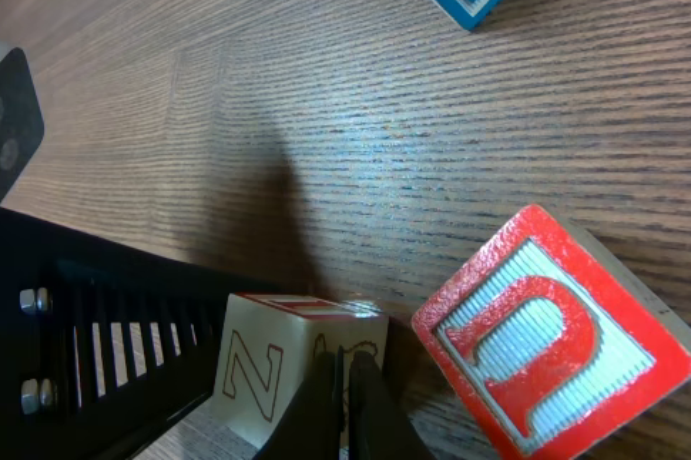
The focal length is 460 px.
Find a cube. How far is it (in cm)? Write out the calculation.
Location: (556, 341)
Edges: (477, 421), (627, 271)
Span in pixels = √((627 − 477)² + (421 − 271)²) = 212 px
Physical span ≈ 3.1 cm
Depth = focal length × physical span ÷ span in pixels = 460 × 3.1 ÷ 212 = 6.7 cm
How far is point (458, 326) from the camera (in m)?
0.075
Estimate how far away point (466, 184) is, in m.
0.110
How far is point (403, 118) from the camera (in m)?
0.125
